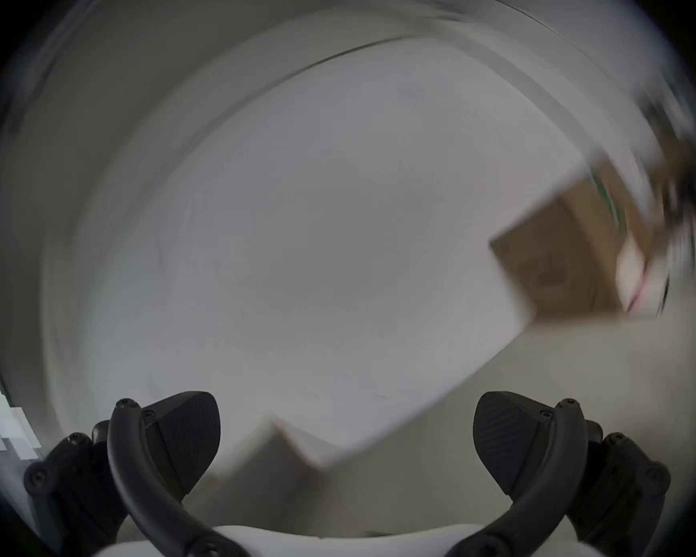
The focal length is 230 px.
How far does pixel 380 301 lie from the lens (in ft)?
3.660

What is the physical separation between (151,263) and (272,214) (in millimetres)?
1298

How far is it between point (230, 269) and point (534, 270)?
164.9 centimetres

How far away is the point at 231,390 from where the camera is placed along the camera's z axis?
1.172 meters

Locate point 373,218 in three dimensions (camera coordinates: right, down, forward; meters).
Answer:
(0.140, -0.325, 1.199)

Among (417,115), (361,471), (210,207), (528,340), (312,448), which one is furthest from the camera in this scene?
(210,207)

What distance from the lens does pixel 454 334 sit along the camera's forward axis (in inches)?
40.06

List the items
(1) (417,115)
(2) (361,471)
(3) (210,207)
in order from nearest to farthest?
(2) (361,471)
(1) (417,115)
(3) (210,207)

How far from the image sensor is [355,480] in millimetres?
692

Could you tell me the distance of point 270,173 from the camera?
138.0cm

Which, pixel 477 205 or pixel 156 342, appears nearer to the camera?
pixel 477 205

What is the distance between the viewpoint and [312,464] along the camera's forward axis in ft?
3.304

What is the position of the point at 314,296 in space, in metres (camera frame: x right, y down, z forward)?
(-0.176, 0.094, 1.182)

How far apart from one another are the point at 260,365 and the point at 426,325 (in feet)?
3.050

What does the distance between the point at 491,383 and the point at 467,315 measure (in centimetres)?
36.0

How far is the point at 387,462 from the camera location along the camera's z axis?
0.713m

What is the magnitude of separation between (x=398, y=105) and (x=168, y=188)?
2.138 m

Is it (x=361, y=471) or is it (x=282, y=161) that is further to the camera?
(x=282, y=161)

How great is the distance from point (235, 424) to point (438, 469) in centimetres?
122.3

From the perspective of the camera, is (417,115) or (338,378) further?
(417,115)

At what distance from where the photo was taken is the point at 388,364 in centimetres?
105.0

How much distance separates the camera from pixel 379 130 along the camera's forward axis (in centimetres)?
130.0

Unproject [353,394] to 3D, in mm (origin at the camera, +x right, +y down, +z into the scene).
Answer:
(27, 589, 1054)
